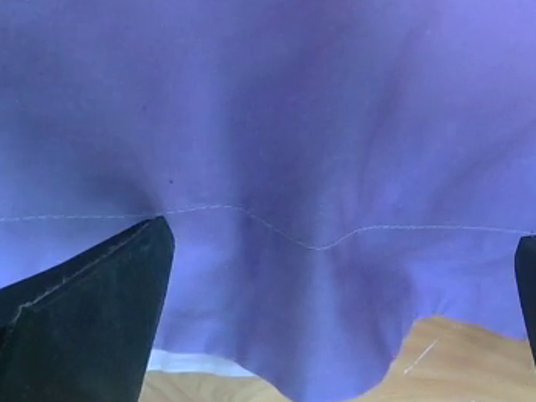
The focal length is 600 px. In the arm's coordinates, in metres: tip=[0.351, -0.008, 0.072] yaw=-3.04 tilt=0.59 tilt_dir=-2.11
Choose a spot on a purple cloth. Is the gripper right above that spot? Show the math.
Purple cloth: pixel (318, 29)
Where the gripper would land: (316, 209)
Error right in the picture ≈ 0.000 m
Error up in the picture ≈ 0.048 m
Picture right, in the arm's axes = (cos(yaw), sin(yaw)) = (cos(-3.04), sin(-3.04)) = (-0.995, -0.101)
Picture up, in the arm's axes = (-sin(yaw), cos(yaw)) = (0.101, -0.995)
Move = error right * picture right + error up * picture up = 0.000 * (-0.995, -0.101) + 0.048 * (0.101, -0.995) = (0.005, -0.048) m
Goal = tip + move = (0.351, -0.008) + (0.005, -0.048) = (0.356, -0.056) m
Distance to move = sqrt(0.005^2 + (-0.048)^2) = 0.048 m
Lined up (within 0.02 m)? 0.048 >= 0.02, so no
